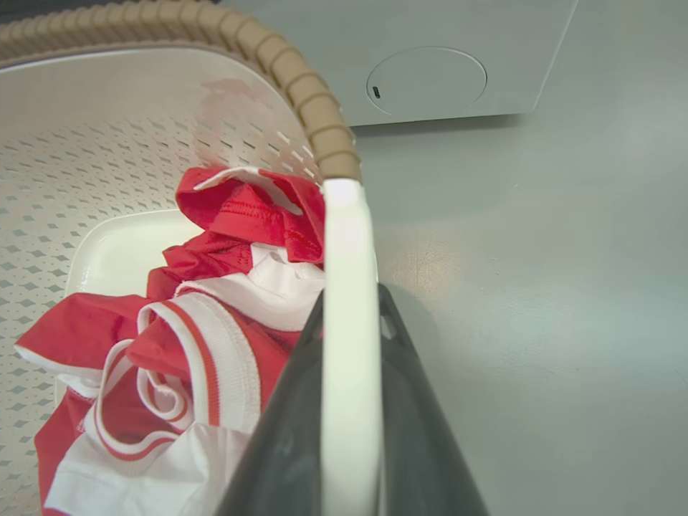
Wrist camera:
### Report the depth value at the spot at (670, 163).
203 millimetres

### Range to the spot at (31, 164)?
226 millimetres

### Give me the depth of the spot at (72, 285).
275 millimetres

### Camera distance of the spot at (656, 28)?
217 millimetres

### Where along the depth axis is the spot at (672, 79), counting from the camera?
209 millimetres

